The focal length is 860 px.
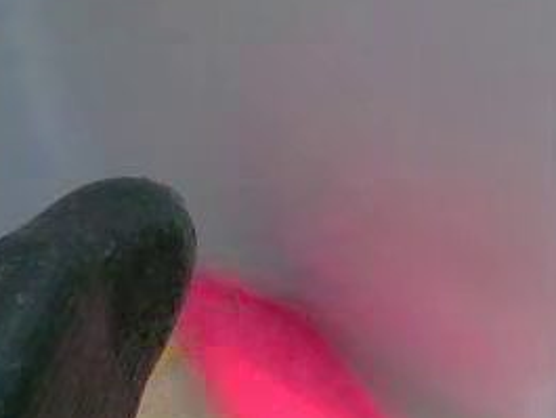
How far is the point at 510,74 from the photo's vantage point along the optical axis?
0.183m

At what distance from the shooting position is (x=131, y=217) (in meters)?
0.087

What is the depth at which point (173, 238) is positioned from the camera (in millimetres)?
95

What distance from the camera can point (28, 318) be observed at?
6.8 centimetres

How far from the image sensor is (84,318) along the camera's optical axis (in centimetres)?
7.3

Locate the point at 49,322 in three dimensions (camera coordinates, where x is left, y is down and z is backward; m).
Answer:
(0.017, 0.009, -0.068)

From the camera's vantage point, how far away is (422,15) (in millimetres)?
190

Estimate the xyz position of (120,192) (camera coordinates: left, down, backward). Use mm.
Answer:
(16, -2, -93)

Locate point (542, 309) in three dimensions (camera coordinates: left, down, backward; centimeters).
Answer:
(-6.8, 2.6, -21.4)

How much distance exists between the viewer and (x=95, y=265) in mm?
77

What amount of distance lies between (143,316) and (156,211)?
1.1cm

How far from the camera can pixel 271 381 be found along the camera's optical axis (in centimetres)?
21.3

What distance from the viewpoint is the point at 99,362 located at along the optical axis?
3.04 inches
